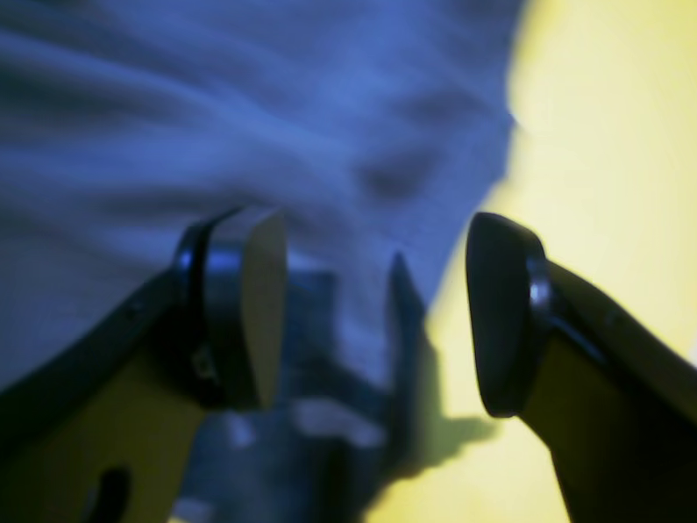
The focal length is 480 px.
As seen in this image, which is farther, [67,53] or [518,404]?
[67,53]

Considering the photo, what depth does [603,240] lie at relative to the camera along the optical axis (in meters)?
0.245

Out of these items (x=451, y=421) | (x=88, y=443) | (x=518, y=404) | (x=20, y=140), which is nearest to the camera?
(x=88, y=443)

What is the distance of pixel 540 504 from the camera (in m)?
0.247

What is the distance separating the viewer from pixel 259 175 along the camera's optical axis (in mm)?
176

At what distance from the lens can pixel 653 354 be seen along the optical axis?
6.6 centimetres

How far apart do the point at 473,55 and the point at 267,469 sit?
0.191 m

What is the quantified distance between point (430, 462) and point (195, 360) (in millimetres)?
164

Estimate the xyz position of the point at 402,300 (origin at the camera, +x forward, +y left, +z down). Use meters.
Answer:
(0.202, -0.023, 0.017)

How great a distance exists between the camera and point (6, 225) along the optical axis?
0.494 feet

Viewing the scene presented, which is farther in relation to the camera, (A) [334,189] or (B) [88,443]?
(A) [334,189]

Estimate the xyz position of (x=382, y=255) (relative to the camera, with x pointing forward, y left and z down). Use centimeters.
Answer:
(19.7, -1.4, -0.2)

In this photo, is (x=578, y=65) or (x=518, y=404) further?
(x=578, y=65)

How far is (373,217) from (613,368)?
0.135 metres

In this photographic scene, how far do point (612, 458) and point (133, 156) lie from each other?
157 millimetres

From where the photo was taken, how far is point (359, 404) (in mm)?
199

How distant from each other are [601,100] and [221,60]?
184 millimetres

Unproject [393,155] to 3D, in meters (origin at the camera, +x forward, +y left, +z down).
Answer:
(0.193, -0.018, -0.042)

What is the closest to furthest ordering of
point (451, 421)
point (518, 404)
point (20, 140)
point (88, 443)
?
point (88, 443)
point (518, 404)
point (20, 140)
point (451, 421)

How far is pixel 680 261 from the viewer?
268 millimetres

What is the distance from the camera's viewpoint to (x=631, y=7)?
238 millimetres

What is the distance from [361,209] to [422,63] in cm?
6.5

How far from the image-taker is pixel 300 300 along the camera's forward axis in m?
0.187
